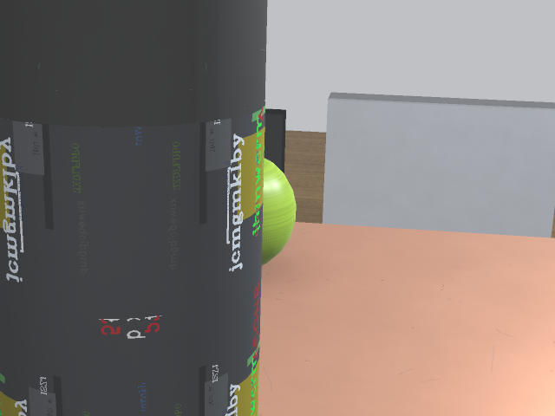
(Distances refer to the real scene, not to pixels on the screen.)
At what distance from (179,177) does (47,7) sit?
54 millimetres

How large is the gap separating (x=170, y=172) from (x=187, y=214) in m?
0.01

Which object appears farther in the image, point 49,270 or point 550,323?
point 550,323

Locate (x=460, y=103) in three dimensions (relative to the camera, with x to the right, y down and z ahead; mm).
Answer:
(506, -290, 2414)

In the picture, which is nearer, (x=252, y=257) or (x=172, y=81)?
(x=172, y=81)

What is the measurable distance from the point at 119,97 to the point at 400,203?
231.0 cm

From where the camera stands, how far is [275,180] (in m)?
0.54

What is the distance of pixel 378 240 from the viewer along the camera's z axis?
62.9cm

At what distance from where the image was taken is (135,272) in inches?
9.23

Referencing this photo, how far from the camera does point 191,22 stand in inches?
8.74

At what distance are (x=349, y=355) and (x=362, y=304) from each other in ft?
0.23

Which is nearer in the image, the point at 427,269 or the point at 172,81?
the point at 172,81

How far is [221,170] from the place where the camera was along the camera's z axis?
24.0 cm

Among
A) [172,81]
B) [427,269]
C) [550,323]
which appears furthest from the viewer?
[427,269]

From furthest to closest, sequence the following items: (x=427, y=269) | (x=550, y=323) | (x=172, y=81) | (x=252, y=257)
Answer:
(x=427, y=269) → (x=550, y=323) → (x=252, y=257) → (x=172, y=81)

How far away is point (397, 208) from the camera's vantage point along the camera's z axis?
2.50 meters

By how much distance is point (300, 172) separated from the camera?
160.69 inches

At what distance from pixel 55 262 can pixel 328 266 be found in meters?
0.35

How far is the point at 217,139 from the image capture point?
236 millimetres

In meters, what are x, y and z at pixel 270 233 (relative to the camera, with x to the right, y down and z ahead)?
(-0.004, 0.016, 0.530)

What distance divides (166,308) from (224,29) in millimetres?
77

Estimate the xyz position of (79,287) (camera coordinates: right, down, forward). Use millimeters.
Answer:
(-53, 21, 234)

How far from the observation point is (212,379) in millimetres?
256
